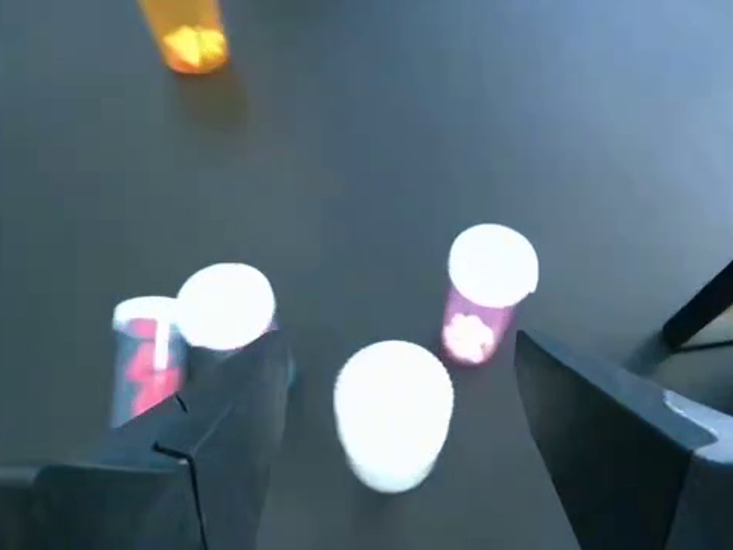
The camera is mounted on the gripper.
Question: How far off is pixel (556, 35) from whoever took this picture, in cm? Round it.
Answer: 31

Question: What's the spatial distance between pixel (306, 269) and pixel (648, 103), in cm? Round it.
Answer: 21

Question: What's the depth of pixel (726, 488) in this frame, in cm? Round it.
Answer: 5

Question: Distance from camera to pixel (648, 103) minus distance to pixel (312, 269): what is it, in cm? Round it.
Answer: 5

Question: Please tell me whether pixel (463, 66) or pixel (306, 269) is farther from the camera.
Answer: pixel (463, 66)

